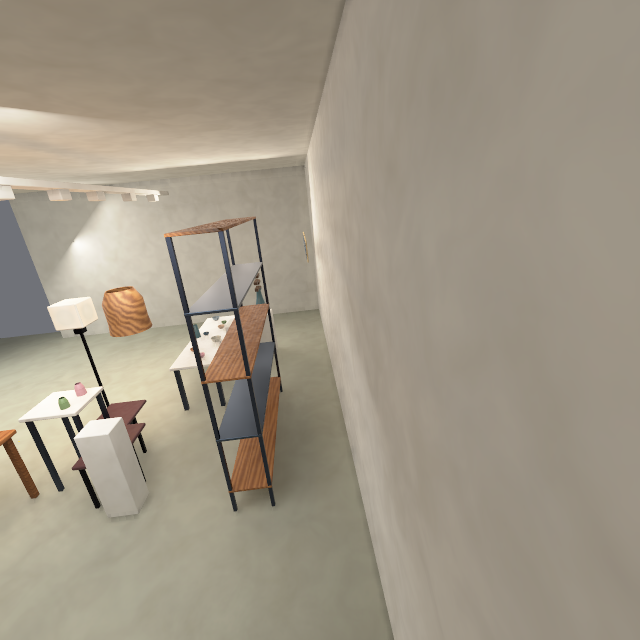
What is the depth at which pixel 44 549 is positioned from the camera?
9.604 feet

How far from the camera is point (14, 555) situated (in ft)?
9.517

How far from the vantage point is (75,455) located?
160.72 inches

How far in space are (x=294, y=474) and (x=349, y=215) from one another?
2.743m

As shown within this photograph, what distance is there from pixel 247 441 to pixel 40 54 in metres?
3.364

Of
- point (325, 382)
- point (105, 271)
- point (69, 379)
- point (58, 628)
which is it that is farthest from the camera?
point (105, 271)

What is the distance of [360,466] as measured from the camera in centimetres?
292.5

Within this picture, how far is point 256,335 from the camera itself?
344.7cm

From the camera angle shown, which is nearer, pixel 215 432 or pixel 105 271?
pixel 215 432

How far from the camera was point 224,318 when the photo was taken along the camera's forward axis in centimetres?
632.9

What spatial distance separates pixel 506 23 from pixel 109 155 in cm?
497.3

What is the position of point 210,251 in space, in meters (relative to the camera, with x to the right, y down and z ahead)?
(-2.652, -1.659, 7.971)

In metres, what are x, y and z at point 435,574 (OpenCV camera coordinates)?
(0.370, 0.816, 1.055)

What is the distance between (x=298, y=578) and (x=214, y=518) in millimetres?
996

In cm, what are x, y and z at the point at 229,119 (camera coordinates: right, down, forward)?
(-83.7, -185.4, 304.2)

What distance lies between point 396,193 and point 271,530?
2.997 metres

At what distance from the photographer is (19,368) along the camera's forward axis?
22.428 feet

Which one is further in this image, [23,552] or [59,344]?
[59,344]

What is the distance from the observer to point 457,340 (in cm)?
70.3

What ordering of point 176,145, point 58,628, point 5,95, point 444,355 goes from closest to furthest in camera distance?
point 444,355
point 5,95
point 58,628
point 176,145

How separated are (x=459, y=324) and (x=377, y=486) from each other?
5.665 feet

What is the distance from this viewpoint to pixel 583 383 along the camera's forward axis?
385 mm

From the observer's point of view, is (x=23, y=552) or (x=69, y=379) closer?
(x=23, y=552)
